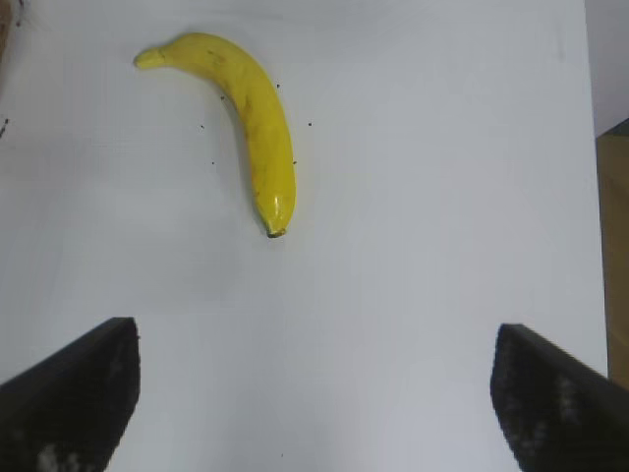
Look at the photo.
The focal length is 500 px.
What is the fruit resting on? A white, flat surface
Figure out whether the banana at (251, 123) or the spot at (519, 411) is nearer the camera. The spot at (519, 411).
Determine the distance from the spot at (311, 249) to the spot at (408, 333). 0.089m.
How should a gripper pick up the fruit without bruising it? Gently, around its middle
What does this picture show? A single yellow banana lies on a plain white surface, with two dark gripper fingers visible at the lower corners.
